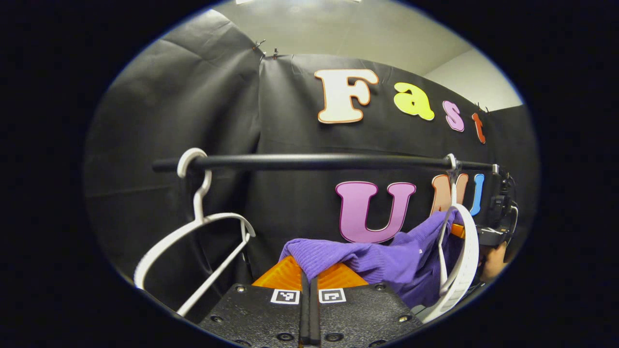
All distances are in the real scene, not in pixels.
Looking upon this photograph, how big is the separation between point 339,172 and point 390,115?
0.336 meters

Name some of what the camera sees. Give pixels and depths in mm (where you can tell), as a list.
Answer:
- hanger (459,261)
- purple sweater (381,258)
- rail (314,161): 127 mm

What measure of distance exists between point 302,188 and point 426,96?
78.6cm

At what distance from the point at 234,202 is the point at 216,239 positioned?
0.136 metres

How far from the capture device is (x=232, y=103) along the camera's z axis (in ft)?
1.223

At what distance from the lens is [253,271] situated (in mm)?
474

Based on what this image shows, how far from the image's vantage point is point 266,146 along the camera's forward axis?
1.635 ft

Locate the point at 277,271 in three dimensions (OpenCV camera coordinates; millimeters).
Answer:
(-24, 78, 92)

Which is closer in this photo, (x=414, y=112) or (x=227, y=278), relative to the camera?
(x=227, y=278)

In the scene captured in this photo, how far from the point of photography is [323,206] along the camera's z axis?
522mm

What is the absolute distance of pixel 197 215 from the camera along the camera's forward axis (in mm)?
121

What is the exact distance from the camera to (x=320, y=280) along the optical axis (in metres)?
0.081

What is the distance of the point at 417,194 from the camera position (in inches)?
19.66

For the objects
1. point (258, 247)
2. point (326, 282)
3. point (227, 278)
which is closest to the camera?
point (326, 282)

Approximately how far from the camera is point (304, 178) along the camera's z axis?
20.50 inches

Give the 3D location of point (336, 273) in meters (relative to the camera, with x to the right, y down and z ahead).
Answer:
(0.019, 0.079, 0.091)

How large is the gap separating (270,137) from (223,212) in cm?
32.0

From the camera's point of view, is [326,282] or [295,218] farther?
[295,218]
